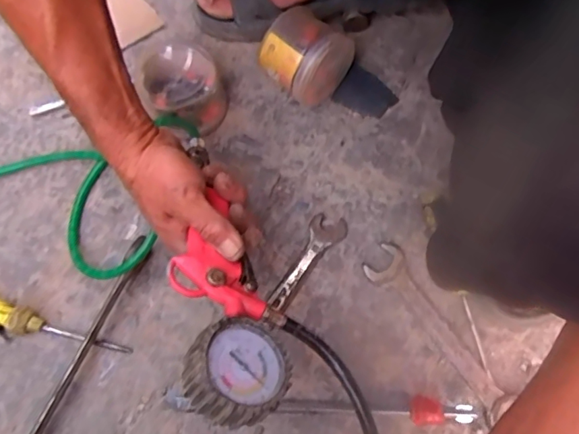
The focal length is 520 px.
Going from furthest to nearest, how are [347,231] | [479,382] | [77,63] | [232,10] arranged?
1. [232,10]
2. [347,231]
3. [479,382]
4. [77,63]

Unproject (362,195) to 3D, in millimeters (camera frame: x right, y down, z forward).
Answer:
(80, -24, 556)

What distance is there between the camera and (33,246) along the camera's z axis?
54.8 centimetres

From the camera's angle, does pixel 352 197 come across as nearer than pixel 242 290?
No

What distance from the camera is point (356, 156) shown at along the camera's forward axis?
567mm

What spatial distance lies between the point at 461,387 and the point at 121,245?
36.8 centimetres

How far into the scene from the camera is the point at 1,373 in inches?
19.98

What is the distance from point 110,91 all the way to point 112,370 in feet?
0.871

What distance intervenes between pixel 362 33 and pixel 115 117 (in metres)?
0.334

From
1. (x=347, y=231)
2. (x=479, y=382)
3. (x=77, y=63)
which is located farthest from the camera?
(x=347, y=231)

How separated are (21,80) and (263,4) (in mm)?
289

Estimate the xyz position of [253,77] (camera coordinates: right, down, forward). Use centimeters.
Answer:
(-4.0, -16.1, 60.2)

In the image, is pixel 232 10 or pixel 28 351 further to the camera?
pixel 232 10

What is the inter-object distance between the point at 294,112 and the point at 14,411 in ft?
1.331

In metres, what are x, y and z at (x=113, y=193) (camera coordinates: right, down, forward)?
(-0.185, -0.025, 0.566)

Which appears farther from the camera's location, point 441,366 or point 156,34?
point 156,34

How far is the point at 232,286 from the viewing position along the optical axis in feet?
1.340

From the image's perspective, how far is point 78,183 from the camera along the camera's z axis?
571 millimetres

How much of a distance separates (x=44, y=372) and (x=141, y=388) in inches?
3.75

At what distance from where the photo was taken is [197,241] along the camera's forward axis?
41.1cm

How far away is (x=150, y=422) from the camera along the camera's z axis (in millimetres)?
492

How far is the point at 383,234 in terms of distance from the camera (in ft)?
1.752

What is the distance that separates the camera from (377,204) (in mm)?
547
